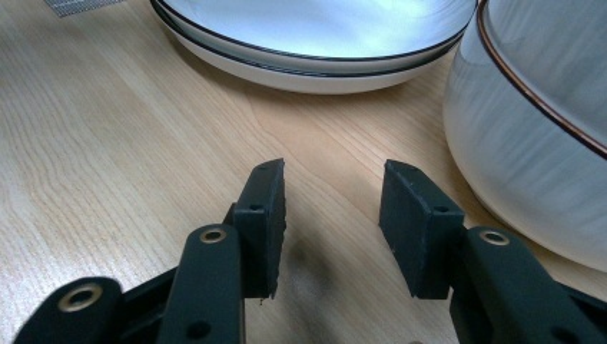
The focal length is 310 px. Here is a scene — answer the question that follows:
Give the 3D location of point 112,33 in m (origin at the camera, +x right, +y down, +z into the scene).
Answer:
(-0.112, -0.081, 0.182)

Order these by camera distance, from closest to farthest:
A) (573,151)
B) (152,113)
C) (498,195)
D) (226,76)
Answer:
(573,151) < (498,195) < (152,113) < (226,76)

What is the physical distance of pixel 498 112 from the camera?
8.8cm

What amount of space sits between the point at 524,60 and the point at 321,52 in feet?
0.373

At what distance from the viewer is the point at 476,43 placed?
96mm

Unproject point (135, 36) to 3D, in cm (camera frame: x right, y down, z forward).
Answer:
(-9.9, -8.0, 18.2)

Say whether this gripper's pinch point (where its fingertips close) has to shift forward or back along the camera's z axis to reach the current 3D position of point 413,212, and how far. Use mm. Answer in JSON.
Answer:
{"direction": "back", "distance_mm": 35}

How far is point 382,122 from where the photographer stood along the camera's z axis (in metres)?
0.159

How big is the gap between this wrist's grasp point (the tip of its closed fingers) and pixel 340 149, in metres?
0.038

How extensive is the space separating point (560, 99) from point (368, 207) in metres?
0.073

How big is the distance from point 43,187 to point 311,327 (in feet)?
0.375

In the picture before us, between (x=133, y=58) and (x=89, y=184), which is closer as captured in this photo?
(x=89, y=184)

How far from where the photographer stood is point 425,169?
143 mm

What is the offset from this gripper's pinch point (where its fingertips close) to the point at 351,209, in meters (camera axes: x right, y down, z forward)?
(0.011, 0.009, 0.015)

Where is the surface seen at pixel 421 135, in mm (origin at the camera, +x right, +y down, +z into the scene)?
(60, -18, 156)

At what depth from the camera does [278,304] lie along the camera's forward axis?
103 mm

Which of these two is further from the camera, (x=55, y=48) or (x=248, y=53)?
(x=55, y=48)

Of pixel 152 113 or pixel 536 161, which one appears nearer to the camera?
pixel 536 161

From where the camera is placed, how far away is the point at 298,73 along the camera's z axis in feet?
0.411

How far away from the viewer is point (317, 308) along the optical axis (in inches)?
4.07

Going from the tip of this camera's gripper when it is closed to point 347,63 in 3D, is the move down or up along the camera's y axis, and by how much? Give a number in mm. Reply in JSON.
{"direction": "up", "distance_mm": 49}

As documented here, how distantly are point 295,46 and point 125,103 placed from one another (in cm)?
9.4

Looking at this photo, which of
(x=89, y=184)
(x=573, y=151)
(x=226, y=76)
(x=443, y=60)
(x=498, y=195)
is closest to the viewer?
(x=573, y=151)

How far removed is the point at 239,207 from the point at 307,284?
0.165 ft

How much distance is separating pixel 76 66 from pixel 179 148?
0.082 metres

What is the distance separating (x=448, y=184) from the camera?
14.0 cm

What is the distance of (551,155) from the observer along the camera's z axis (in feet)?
0.252
